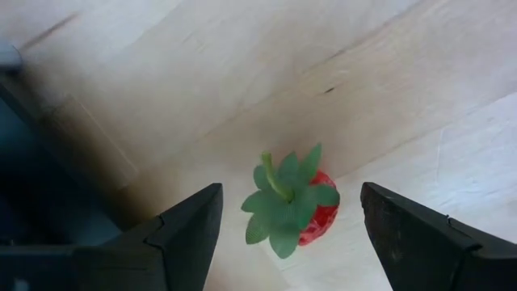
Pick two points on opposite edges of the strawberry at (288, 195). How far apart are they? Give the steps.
True size ≈ 3.7 cm
Edge pixels: (283, 158), (297, 247)
Apparent size = √((297 - 283)² + (247 - 158)²) = 90 px
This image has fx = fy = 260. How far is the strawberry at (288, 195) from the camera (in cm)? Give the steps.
Distance from the camera = focal length × true size / apparent size = 260 × 3.7 / 90 = 10.7 cm
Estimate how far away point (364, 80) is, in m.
0.100
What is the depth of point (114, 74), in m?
0.108
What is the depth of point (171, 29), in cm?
9.9
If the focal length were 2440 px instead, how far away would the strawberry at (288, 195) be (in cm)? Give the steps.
Distance from the camera = focal length × true size / apparent size = 2440 × 3.7 / 90 = 100.3 cm
